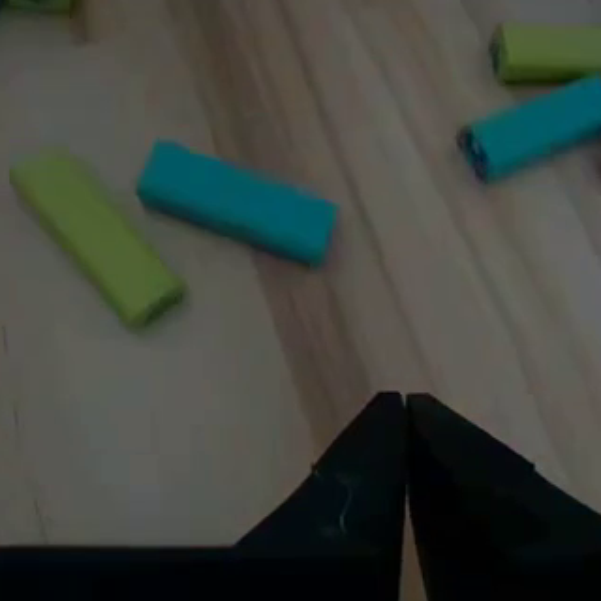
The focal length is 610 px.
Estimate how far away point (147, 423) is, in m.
0.22
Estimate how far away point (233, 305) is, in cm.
23.6
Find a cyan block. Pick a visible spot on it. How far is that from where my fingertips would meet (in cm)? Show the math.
Where the fingertips would meet: pixel (405, 420), depth ≈ 10.9 cm
Cyan block: pixel (568, 115), depth ≈ 27.2 cm
Ahead = object depth - fingertip depth = 27.2 - 10.9 = 16.3 cm
Right of the fingertips ≈ 8.9 cm
Down from the fingertips ≈ -10.9 cm
Straight-line distance = √(ahead² + right² + down²) = √(16.3² + 8.9² + (-10.9)²) = 21.5 cm
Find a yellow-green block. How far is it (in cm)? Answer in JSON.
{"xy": [538, 51], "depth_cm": 28.1}
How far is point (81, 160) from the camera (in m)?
0.24
